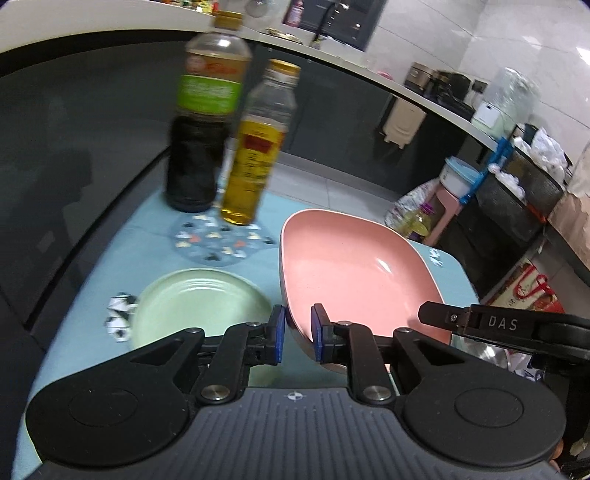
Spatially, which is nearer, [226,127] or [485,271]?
[226,127]

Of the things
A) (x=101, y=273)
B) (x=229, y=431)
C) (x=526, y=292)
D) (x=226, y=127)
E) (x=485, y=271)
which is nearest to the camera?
(x=229, y=431)

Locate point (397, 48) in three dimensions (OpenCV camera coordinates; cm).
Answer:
(77.0, -149.3, 156.7)

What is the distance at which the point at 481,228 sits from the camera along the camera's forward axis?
955 millimetres

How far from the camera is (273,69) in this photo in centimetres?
24.9

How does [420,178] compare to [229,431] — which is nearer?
[229,431]

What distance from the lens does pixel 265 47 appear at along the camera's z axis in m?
1.213

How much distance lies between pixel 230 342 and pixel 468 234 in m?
1.227

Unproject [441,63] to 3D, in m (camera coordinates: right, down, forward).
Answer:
(1.149, -1.441, 1.582)

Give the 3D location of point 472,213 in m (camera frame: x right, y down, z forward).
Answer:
(0.774, -0.150, 1.020)

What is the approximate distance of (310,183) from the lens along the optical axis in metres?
1.655

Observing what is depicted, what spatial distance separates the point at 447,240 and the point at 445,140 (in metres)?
0.767

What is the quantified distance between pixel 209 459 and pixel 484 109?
1.498 m

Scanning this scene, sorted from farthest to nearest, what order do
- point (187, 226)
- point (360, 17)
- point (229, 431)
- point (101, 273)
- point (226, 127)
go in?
point (360, 17), point (187, 226), point (226, 127), point (101, 273), point (229, 431)

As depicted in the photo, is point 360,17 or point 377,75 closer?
point 377,75

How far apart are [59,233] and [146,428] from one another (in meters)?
0.394

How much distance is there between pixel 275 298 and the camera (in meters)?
0.301

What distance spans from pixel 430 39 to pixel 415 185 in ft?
4.005

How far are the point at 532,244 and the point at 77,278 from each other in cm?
146.9

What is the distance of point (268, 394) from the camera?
60 millimetres

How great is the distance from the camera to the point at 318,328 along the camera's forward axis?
4.62 inches

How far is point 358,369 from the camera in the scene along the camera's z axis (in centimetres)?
7.1

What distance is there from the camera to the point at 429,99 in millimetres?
1369
